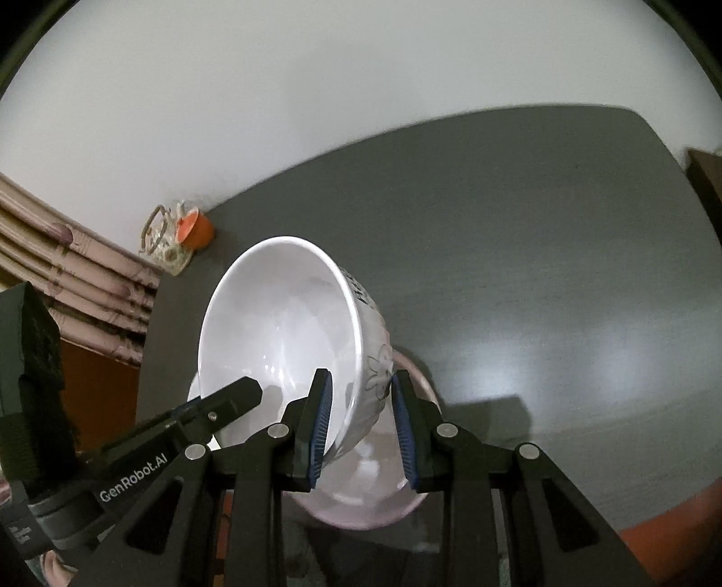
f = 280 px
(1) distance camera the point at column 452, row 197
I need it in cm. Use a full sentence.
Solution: Along the camera's viewing axis, the point at column 452, row 197 is 33.7 cm out.
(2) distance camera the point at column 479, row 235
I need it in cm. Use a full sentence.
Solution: Along the camera's viewing axis, the point at column 479, row 235 is 30.6 cm out.
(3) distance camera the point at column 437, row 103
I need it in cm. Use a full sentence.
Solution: Along the camera's viewing axis, the point at column 437, row 103 is 34.2 cm out.
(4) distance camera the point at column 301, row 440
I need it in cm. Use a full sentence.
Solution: Along the camera's viewing axis, the point at column 301, row 440 is 7.7 cm out.
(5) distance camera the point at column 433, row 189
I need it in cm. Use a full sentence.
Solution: Along the camera's viewing axis, the point at column 433, row 189 is 35.4 cm out.
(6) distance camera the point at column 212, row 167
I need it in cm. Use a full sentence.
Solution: Along the camera's viewing axis, the point at column 212, row 167 is 48.2 cm out.
